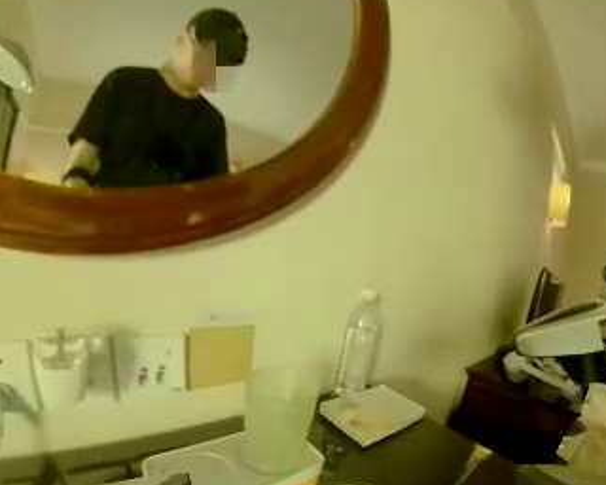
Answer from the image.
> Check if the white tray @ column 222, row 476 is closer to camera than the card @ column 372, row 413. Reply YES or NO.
YES
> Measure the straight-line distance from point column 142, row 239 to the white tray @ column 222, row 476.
0.269 m
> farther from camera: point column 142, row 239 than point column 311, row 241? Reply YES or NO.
NO
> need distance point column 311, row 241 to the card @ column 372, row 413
0.315 m
